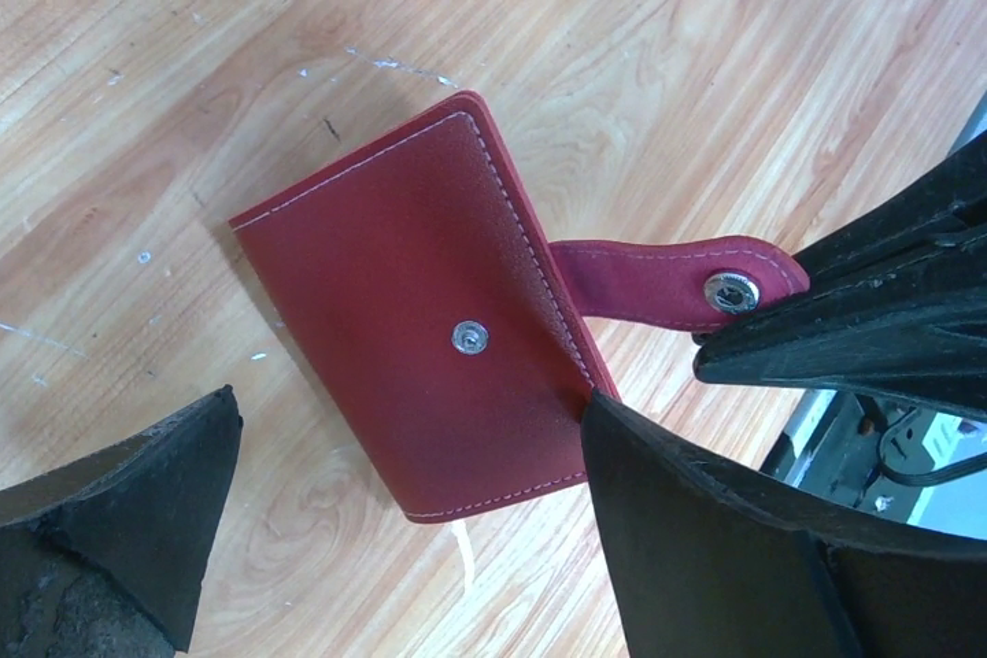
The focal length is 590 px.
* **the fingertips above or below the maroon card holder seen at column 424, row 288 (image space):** below
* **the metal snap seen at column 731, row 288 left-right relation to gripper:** right
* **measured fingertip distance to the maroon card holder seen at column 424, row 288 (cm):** 3
